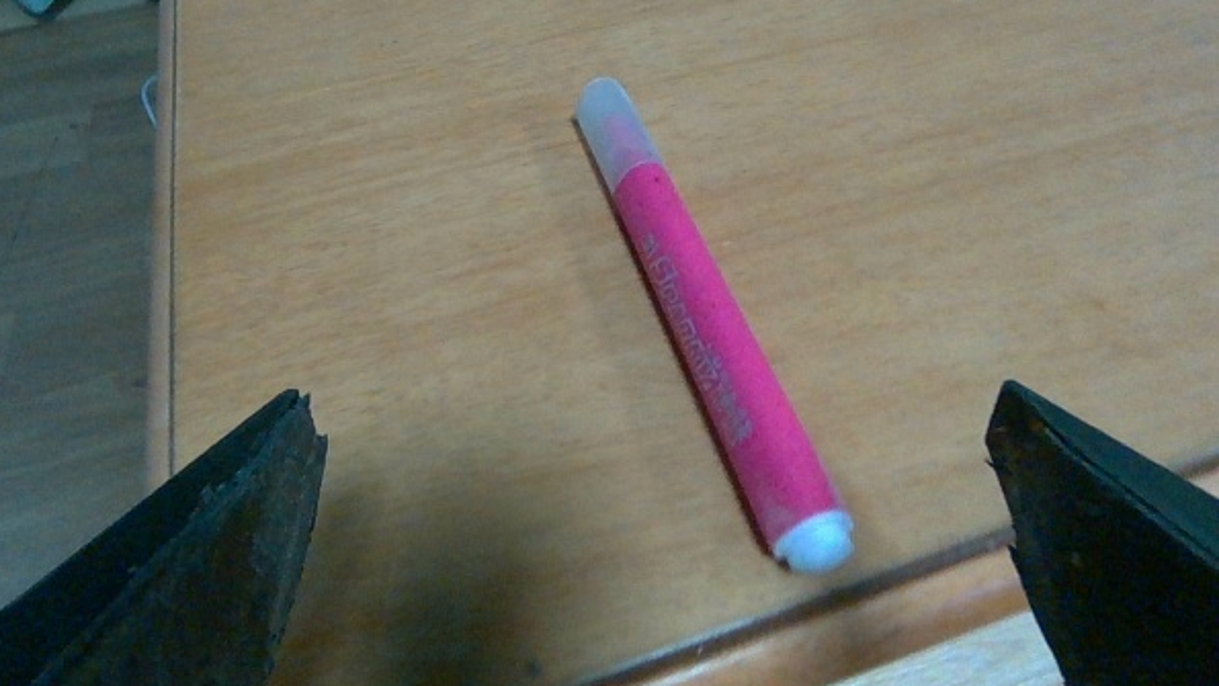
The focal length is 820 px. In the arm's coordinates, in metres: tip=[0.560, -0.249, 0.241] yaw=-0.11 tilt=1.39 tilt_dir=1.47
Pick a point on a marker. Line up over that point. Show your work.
Marker: at (711, 322)
Going straight down, the gripper lands at: (626, 640)
Offset right in the image ≈ 0.020 m
Offset up in the image ≈ 0.054 m
Image right, in the arm's axes = (cos(yaw), sin(yaw)) = (cos(-0.11), sin(-0.11)) = (0.994, -0.110)
Image up, in the arm's axes = (-sin(yaw), cos(yaw)) = (0.110, 0.994)
Move = offset right * image right + offset up * image up = 0.020 * (0.994, -0.110) + 0.054 * (0.110, 0.994) = (0.026, 0.051) m
Goal = tip + move = (0.560, -0.249) + (0.026, 0.051) = (0.586, -0.198) m
Length of the move = sqrt(0.026^2 + 0.051^2) = 0.057 m
Lined up before the move (within 0.02 m)? 0.057 >= 0.02, so no
